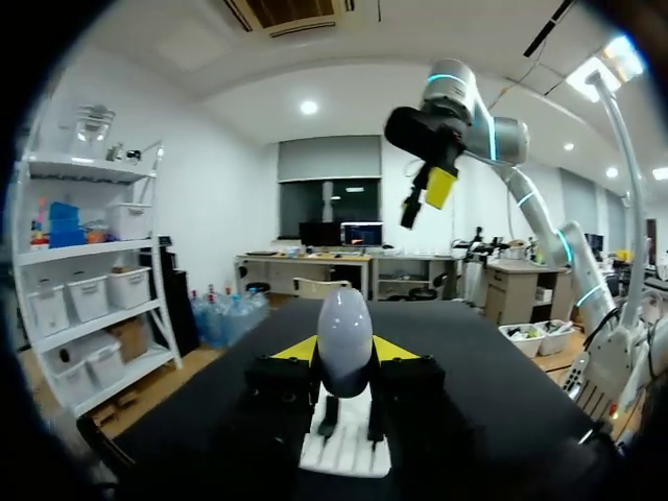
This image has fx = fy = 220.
[request] 2 metres: is pixel (267, 287) farther than that from the camera? Return a boolean.
[reply] True
[request] need distance pixel (196, 99) to the earbud case at pixel (344, 332)
Use a full sentence.
[reply] Measured point to point, pixel (196, 99) and the earbud case at pixel (344, 332) are 2.63 metres apart.
[request] How long would a straight line from pixel (463, 186) to pixel (207, 251) be? Use a full sentence.
[reply] The 3D distance between pixel (463, 186) and pixel (207, 251) comes to 3.33 metres.
[request] What depth does the camera see the earbud case at pixel (344, 332) at? Use a full sentence.
[reply] The distance from the camera to the earbud case at pixel (344, 332) is 0.09 metres.
[request] Pixel (448, 344) closer than pixel (207, 251)? Return a boolean.
[reply] True
